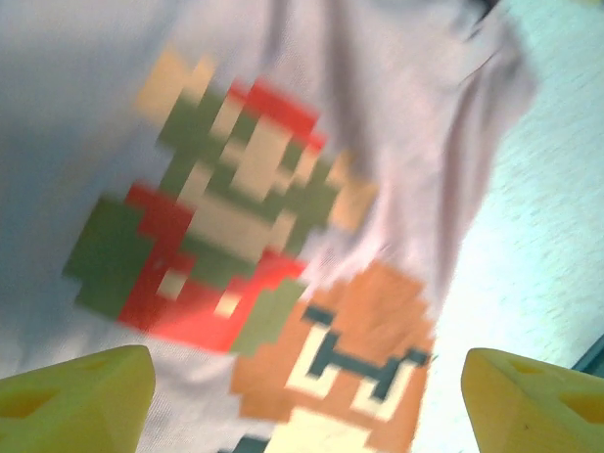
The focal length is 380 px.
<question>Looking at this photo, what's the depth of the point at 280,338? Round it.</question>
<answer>6 inches</answer>
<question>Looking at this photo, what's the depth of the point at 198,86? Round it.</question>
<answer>5 inches</answer>
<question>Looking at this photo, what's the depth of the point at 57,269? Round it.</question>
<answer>5 inches</answer>
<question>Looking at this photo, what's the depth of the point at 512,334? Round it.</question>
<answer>11 inches</answer>
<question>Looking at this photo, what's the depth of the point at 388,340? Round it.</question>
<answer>7 inches</answer>
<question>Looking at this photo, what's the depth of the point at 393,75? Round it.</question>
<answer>7 inches</answer>
